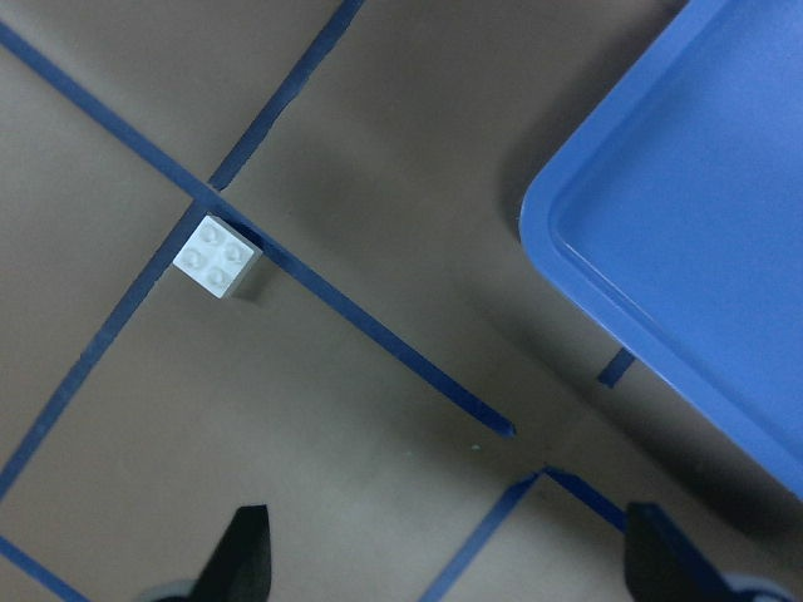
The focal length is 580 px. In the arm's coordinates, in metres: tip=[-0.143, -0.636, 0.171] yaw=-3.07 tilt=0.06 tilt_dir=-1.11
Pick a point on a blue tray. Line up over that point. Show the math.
Blue tray: pixel (661, 218)
Where the gripper would land: (436, 387)
Error right in the picture ≈ 0.125 m
Error up in the picture ≈ 0.092 m
Picture right, in the arm's axes = (cos(yaw), sin(yaw)) = (cos(-3.07), sin(-3.07)) = (-0.997, -0.072)
Picture up, in the arm's axes = (-sin(yaw), cos(yaw)) = (0.072, -0.997)
Move = error right * picture right + error up * picture up = 0.125 * (-0.997, -0.072) + 0.092 * (0.072, -0.997) = (-0.118, -0.101) m
Goal = tip + move = (-0.143, -0.636) + (-0.118, -0.101) = (-0.261, -0.737) m
Distance to move = sqrt((-0.118)^2 + (-0.101)^2) = 0.155 m
Lined up to begin with (within 0.02 m)? 0.155 >= 0.02, so no
